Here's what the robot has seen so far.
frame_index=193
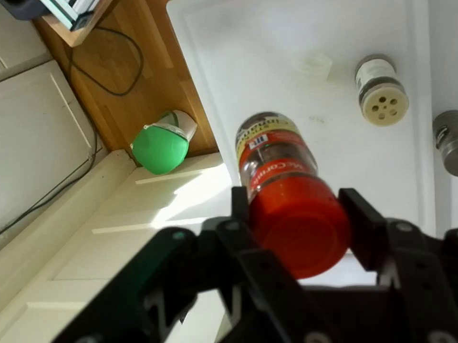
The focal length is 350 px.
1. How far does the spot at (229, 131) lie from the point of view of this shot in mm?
Approximately 511 mm
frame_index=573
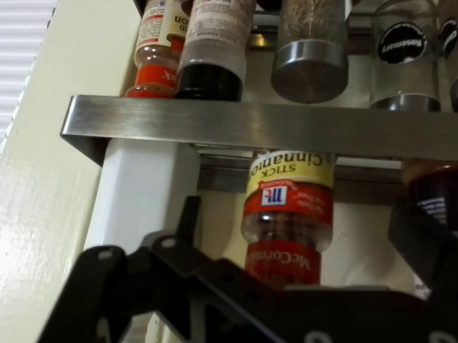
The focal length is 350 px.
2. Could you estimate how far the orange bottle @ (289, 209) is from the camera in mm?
Approximately 158 mm
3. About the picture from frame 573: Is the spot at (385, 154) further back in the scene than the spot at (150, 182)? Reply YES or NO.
NO
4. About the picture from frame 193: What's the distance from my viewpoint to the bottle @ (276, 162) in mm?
Approximately 166 mm
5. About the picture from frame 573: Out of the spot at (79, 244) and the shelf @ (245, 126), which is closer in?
The shelf @ (245, 126)
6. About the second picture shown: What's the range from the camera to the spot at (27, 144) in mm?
Approximately 261 mm
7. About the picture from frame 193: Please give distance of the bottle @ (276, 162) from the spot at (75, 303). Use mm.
Approximately 1220 mm
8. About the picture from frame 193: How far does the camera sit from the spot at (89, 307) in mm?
Approximately 86 mm
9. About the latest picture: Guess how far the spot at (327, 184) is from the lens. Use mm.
Approximately 171 mm
